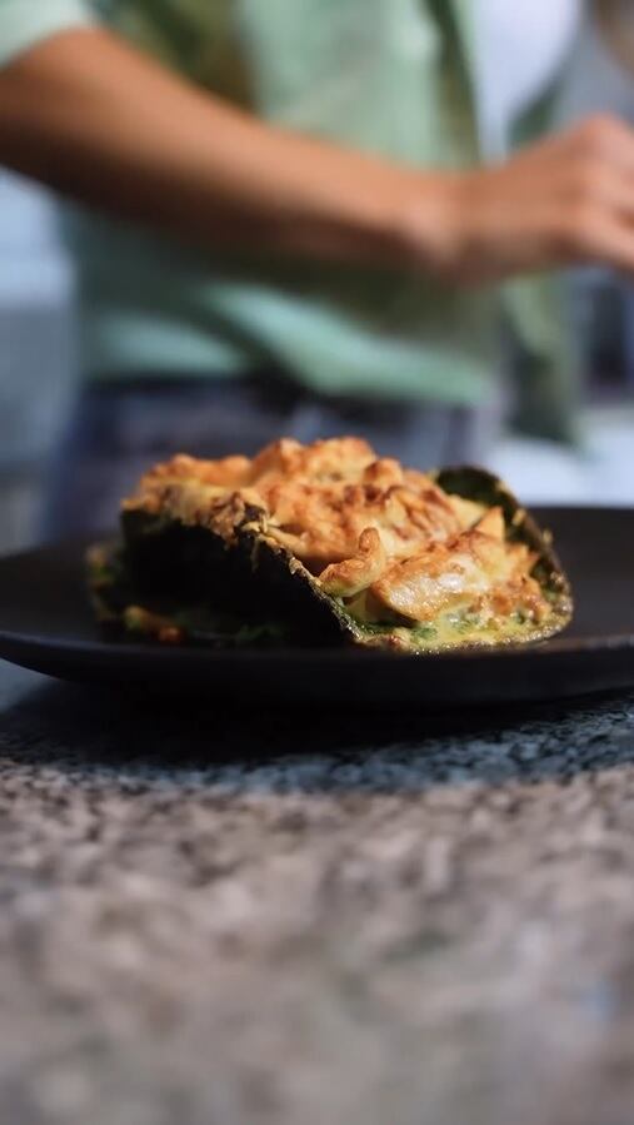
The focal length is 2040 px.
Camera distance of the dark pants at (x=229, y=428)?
About 1.72 m
